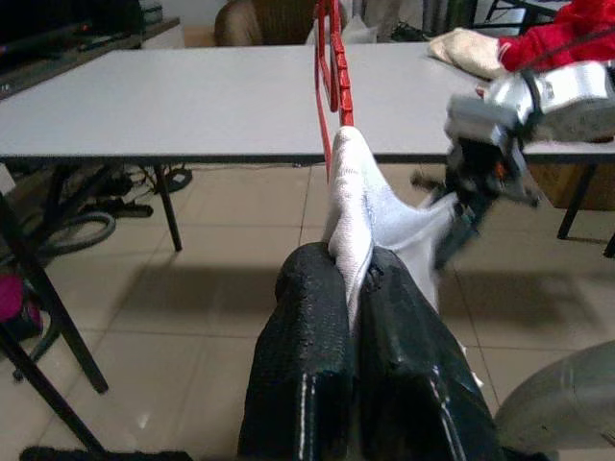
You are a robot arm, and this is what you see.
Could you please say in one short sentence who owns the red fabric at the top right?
I can't tell who owns the red fabric from this photo.
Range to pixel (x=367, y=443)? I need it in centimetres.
7.1 cm.
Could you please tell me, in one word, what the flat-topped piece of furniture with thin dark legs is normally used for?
Working
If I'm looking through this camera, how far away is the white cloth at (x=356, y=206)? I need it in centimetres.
8.7 cm.
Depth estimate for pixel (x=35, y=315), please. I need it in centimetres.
115.5 cm.
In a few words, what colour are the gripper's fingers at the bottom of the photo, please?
Black
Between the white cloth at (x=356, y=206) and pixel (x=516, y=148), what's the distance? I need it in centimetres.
30.1 cm.
